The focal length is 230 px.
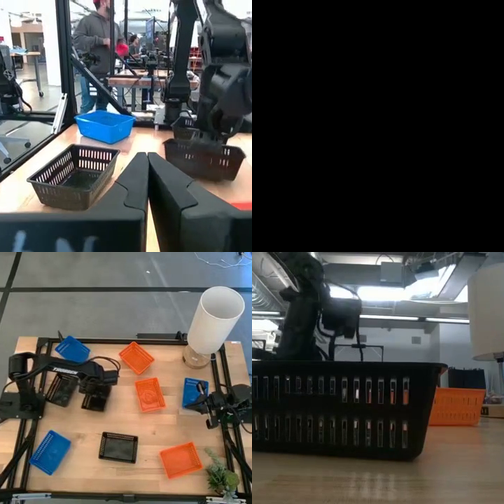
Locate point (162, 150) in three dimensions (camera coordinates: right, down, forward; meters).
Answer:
(0.097, 0.067, 0.607)

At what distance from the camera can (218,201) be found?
0.201 ft

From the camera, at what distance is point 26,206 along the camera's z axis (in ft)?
1.28

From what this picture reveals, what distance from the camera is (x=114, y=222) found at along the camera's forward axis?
0.03 metres

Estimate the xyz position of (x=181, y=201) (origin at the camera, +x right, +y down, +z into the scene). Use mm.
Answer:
(15, 21, 62)

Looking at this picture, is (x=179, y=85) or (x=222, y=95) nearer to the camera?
(x=222, y=95)

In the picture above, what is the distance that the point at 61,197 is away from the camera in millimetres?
368

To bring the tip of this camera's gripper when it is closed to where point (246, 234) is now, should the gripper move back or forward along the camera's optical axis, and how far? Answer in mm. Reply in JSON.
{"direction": "back", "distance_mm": 75}

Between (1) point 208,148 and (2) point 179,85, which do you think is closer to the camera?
(1) point 208,148

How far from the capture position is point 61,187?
1.176ft

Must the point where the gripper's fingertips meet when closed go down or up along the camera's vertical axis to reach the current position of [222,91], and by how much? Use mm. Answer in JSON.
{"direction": "up", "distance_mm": 72}

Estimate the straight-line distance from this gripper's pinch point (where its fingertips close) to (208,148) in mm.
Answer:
355

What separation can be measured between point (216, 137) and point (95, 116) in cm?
42.1

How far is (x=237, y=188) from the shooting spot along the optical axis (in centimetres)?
43.3

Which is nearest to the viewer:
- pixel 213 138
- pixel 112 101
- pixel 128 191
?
pixel 128 191

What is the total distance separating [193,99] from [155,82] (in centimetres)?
145.9

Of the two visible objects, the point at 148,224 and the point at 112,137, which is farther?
the point at 112,137

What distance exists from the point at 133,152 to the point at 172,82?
0.26 meters

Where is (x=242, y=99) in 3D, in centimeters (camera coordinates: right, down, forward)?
(18.2, -4.1, 34.8)

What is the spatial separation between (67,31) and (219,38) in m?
0.53

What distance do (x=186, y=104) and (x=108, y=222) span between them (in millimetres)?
767

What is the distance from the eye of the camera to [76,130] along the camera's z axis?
30.27 inches

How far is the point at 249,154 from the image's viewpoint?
579mm

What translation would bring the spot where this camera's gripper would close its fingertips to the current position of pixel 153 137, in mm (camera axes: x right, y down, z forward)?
(75, 15, 596)

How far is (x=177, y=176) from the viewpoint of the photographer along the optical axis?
77 millimetres

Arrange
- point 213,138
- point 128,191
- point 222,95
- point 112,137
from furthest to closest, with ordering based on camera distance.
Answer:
point 112,137
point 213,138
point 222,95
point 128,191

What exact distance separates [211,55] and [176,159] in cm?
20.9
